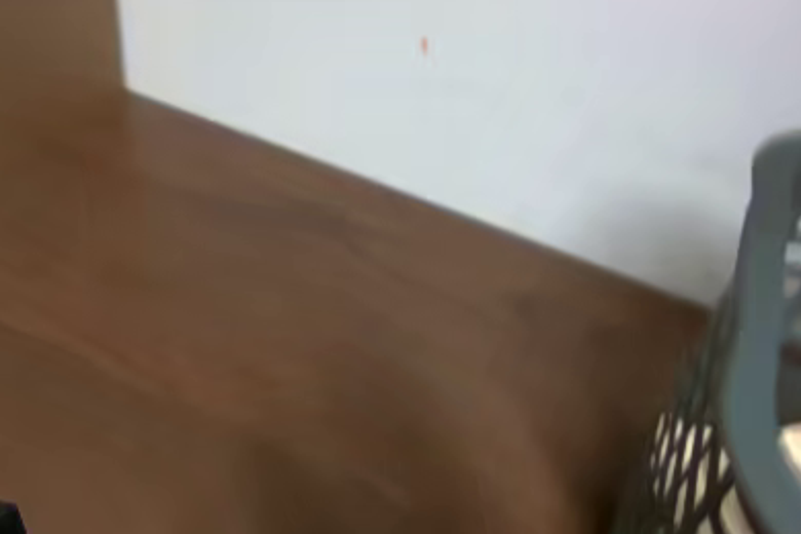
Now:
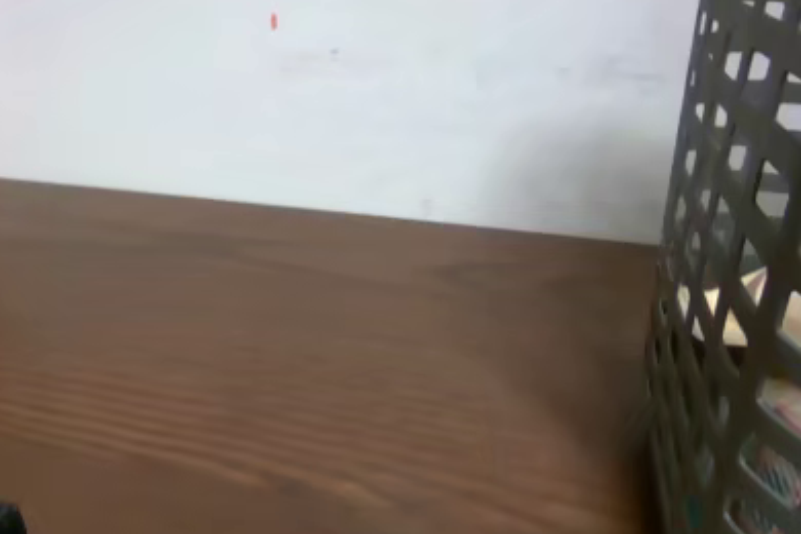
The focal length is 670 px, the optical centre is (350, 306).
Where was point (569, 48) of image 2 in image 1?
[680, 137]
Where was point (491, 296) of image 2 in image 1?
[545, 336]
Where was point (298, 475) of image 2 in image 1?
[363, 474]
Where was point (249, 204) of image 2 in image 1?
[367, 181]
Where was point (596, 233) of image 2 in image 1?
[657, 284]
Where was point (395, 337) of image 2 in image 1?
[457, 362]
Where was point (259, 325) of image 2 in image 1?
[356, 326]
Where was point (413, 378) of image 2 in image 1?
[461, 407]
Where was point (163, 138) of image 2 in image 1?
[306, 110]
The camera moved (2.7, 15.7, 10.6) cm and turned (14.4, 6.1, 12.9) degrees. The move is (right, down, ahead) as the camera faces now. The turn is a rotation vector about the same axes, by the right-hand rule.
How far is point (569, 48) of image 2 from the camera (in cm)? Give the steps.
Same point in image 1: (680, 137)
Lens distortion: small
With the camera's turn undone = (680, 137) rotated by (-14.4, -6.1, -12.9) degrees = (561, 255)
Shift in y = 255 - 48 = 207 px
Pixels from centre = 255 - 306 = -51 px
Depth = (focal length · move down - pixels from centre · move ahead) / shift = (670 · 15.7 - (-51) · 10.6) / 207 = (10519 - (-540.6)) / 207 = 11059.6 / 207 = 53.4 cm
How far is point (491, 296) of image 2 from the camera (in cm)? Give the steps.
Same point in image 1: (545, 336)
Lens distortion: small
With the camera's turn undone = (545, 336) rotated by (-14.4, -6.1, -12.9) degrees = (496, 468)
Shift in y = 468 - 296 = 172 px
Pixels from centre = 468 - 306 = 162 px
Depth = (focal length · move down - pixels from centre · move ahead) / shift = (670 · 15.7 - 162 · 10.6) / 172 = (10519 - 1717.2) / 172 = 8801.8 / 172 = 51.2 cm
